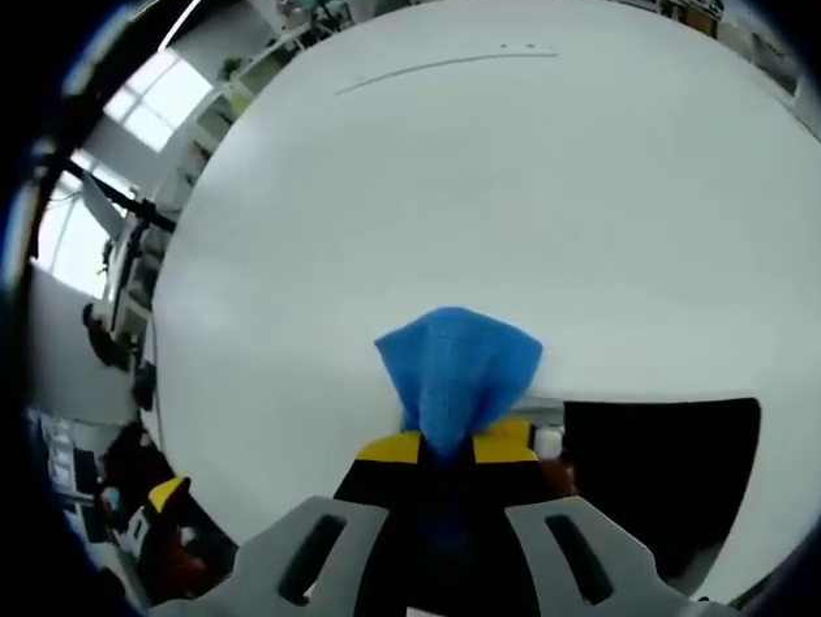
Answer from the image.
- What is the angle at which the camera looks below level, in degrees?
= 63
